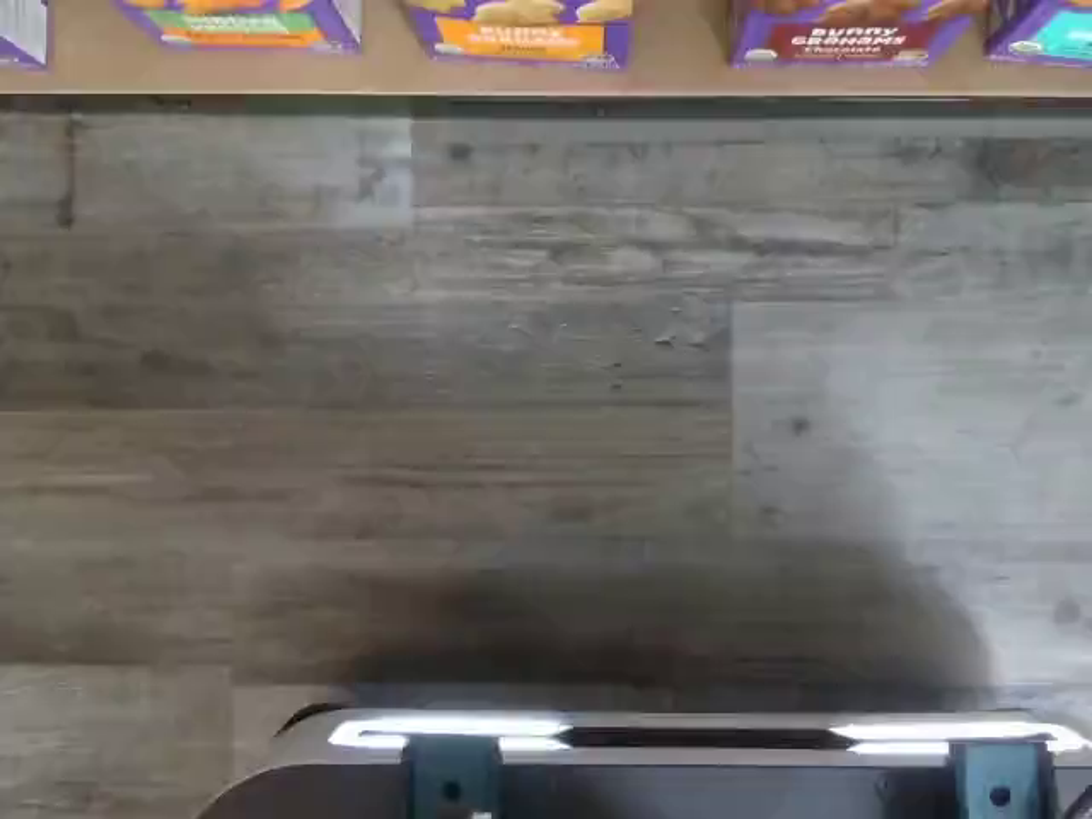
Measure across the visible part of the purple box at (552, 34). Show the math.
Real span ≈ 13.8 cm
Edges: (418, 34), (630, 34)
Apparent span = 630 - 418 = 212 px
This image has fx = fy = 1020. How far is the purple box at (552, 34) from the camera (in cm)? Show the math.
Distance = focal length · real span / apparent span = 1020 · 13.8 / 212 = 66.4 cm
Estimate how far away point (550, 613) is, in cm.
79.6
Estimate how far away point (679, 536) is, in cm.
79.3
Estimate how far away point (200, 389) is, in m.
0.801
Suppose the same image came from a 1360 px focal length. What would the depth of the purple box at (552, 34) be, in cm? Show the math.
Distance = focal length · real span / apparent span = 1360 · 13.8 / 212 = 88.5 cm
